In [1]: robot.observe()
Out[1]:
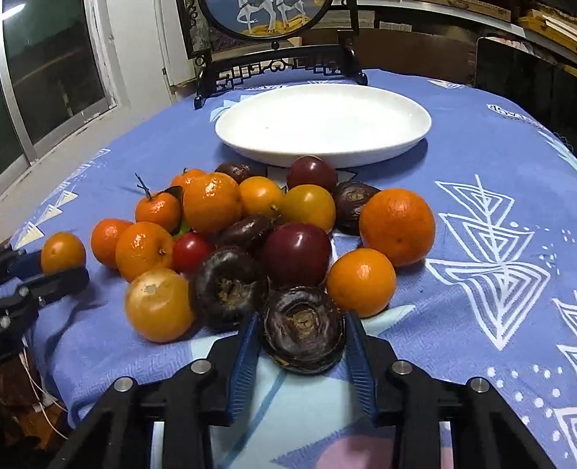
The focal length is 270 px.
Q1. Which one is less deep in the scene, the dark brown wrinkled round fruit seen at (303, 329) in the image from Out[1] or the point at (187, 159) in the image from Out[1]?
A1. the dark brown wrinkled round fruit seen at (303, 329) in the image from Out[1]

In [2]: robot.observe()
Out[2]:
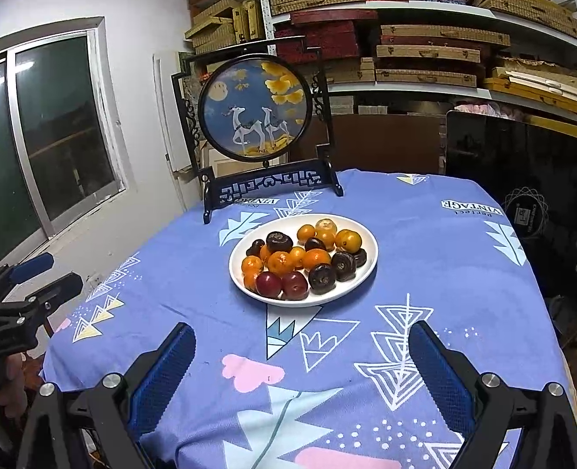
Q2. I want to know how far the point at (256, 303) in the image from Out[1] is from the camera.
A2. approx. 0.131 m

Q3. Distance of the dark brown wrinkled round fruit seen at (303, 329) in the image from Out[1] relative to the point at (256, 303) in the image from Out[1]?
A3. approx. 0.032 m

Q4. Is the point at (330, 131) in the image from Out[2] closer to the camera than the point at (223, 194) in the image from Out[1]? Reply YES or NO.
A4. NO

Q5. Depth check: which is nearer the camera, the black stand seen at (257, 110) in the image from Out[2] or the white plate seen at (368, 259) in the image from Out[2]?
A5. the white plate

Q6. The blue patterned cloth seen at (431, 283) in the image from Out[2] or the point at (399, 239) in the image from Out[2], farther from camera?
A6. the point at (399, 239) in the image from Out[2]

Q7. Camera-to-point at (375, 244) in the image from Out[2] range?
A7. approx. 0.440 m

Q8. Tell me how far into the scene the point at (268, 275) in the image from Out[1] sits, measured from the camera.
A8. approx. 0.141 m

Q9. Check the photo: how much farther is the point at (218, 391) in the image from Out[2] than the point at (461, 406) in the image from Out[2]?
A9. approx. 0.220 m

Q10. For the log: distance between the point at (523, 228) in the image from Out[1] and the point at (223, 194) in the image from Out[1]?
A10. approx. 0.236 m

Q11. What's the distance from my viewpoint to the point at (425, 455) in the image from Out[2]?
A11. approx. 0.162 m

